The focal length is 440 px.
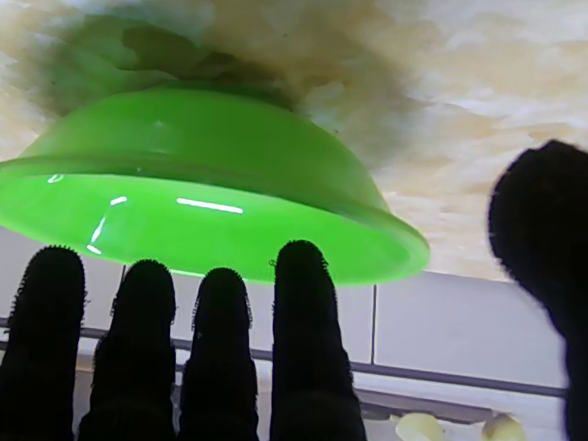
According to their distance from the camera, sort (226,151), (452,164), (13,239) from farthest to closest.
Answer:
(13,239)
(452,164)
(226,151)

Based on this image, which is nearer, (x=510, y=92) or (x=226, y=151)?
(x=226, y=151)

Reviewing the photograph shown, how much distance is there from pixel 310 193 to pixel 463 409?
0.393 metres

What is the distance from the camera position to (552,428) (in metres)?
0.458

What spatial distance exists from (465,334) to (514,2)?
1.241 ft

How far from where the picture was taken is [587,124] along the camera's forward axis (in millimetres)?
174

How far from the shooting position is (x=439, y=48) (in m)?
0.137

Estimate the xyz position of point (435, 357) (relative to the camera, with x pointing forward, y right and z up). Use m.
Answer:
(0.432, 0.125, -0.125)

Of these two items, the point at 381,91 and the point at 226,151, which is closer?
the point at 226,151

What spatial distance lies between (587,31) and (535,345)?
0.402 meters

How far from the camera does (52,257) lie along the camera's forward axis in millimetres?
92

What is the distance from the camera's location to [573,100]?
0.160 m

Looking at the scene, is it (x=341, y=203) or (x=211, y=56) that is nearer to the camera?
(x=341, y=203)

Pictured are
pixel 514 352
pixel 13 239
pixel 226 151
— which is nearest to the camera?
pixel 226 151

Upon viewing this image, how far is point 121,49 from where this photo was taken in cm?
14.3

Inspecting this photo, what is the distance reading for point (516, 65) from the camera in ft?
0.471

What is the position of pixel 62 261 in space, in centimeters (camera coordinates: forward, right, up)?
(9.3, -5.2, -0.9)

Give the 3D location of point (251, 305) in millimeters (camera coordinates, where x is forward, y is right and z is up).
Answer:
(396, -40, -76)

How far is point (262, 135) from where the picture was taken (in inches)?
4.77

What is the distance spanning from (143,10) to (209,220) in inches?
4.96

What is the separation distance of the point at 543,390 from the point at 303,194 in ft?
1.427

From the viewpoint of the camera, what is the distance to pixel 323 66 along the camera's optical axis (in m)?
0.148

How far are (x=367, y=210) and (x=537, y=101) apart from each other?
80 mm
